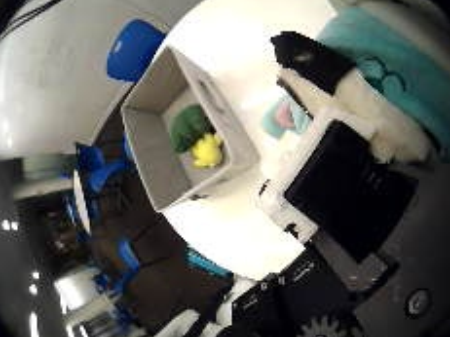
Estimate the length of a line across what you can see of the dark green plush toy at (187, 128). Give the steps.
Real span ≈ 7.3 cm
Endpoints: (178, 115), (196, 139)
Span in the image = √((196 - 178)² + (139 - 115)²) = 30 px
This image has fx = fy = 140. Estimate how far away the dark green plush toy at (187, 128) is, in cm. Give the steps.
Distance from the camera = focal length · real span / span in the image = 140 · 7.3 / 30 = 34.1 cm
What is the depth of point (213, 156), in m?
0.36
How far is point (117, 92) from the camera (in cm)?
214.5
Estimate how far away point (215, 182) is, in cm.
26.9
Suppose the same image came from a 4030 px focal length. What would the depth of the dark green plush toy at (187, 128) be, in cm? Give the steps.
Distance from the camera = focal length · real span / span in the image = 4030 · 7.3 / 30 = 980.6 cm
